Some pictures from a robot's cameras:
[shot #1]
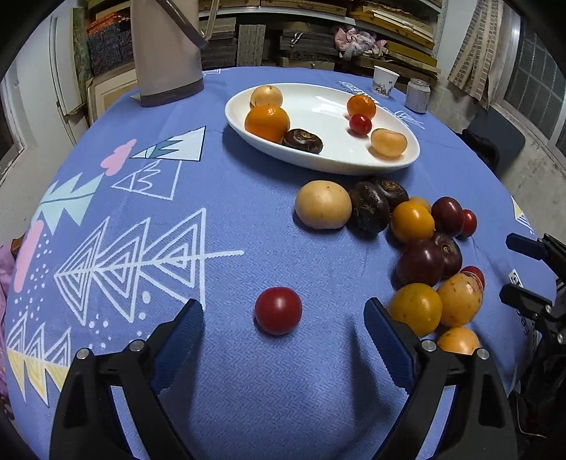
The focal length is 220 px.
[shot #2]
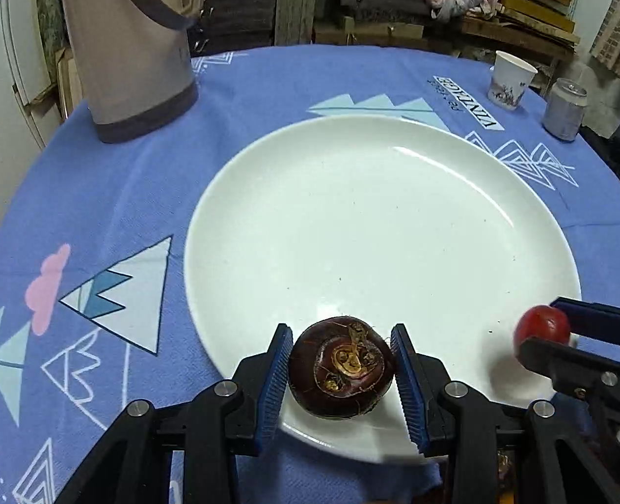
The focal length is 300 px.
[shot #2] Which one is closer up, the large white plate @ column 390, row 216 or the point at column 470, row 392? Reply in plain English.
In the depth comparison of the large white plate @ column 390, row 216 and the point at column 470, row 392, the closer one is the point at column 470, row 392.

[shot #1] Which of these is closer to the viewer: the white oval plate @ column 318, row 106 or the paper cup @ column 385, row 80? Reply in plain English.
Checking the white oval plate @ column 318, row 106 against the paper cup @ column 385, row 80, the one with less depth is the white oval plate.

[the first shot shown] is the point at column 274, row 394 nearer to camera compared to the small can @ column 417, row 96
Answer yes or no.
Yes

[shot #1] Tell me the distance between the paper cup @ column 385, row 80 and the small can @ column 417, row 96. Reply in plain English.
Between the paper cup @ column 385, row 80 and the small can @ column 417, row 96, the distance is 10 centimetres.

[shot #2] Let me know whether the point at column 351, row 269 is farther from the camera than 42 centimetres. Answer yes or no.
No

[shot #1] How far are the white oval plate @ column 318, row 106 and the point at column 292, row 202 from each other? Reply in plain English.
A straight line from the white oval plate @ column 318, row 106 to the point at column 292, row 202 would be 23 centimetres long.

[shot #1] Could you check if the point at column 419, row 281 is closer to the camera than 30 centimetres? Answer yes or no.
Yes

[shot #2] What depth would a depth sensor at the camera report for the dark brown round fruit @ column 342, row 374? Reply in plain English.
Looking through the camera, the dark brown round fruit @ column 342, row 374 is about 10 centimetres away.

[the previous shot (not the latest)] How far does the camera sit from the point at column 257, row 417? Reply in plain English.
The z-distance from the camera to the point at column 257, row 417 is 9 centimetres.

